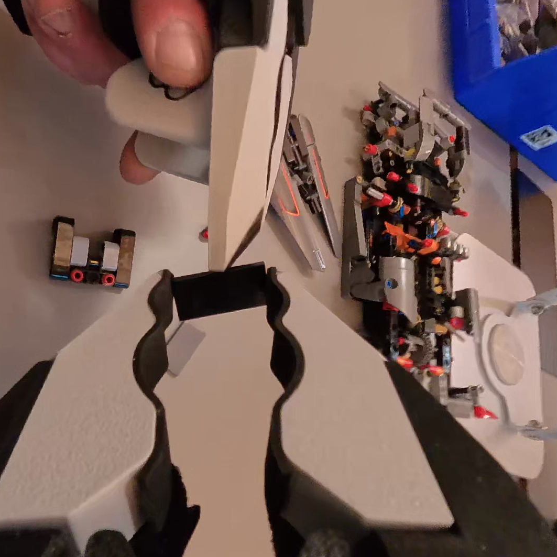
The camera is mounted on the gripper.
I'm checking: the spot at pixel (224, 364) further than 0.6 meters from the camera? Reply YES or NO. NO
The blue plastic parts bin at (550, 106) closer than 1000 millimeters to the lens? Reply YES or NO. YES
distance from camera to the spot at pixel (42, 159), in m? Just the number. 0.210
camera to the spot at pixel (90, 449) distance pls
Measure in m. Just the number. 0.066
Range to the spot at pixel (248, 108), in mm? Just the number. 128
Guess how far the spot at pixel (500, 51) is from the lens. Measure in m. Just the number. 0.491
